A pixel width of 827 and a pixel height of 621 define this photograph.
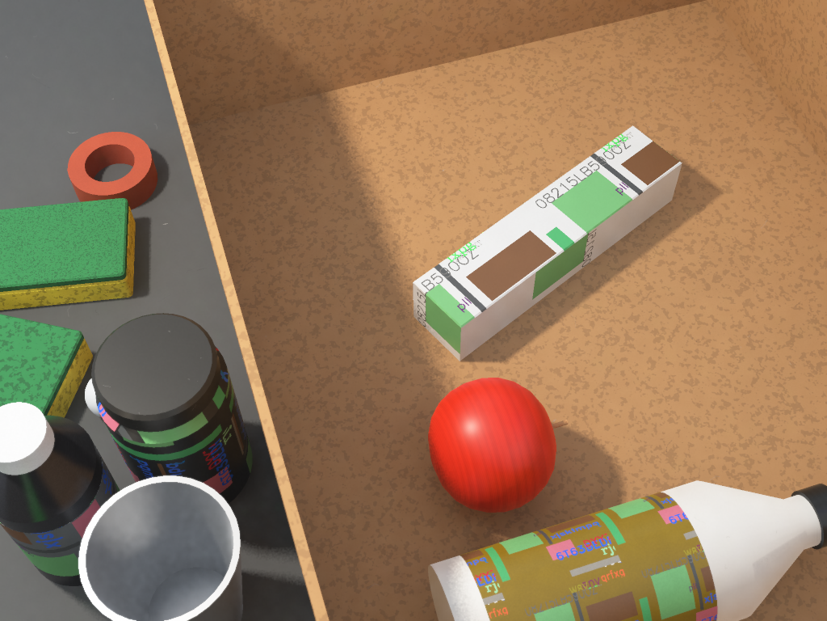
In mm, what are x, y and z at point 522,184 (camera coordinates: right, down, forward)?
(71, -82, 726)

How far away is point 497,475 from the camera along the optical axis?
55.1 centimetres

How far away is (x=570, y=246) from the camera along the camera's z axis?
652 mm

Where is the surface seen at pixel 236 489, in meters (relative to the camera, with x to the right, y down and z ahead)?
(-0.095, 0.096, 0.599)

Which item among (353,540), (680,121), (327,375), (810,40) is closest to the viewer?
(353,540)

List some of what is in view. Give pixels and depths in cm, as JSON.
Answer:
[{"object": "box", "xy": [544, 242], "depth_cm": 65.3}]

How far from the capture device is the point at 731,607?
20.52 inches

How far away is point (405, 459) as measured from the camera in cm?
61.8

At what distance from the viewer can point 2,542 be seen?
1.962 ft

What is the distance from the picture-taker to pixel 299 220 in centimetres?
71.2

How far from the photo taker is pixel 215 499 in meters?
0.52

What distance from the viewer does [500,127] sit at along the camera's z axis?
0.75m

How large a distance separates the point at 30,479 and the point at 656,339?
0.36m

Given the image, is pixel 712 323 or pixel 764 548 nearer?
pixel 764 548

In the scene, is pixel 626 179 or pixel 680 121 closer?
pixel 626 179

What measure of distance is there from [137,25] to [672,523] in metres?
0.54

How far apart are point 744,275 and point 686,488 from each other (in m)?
0.19
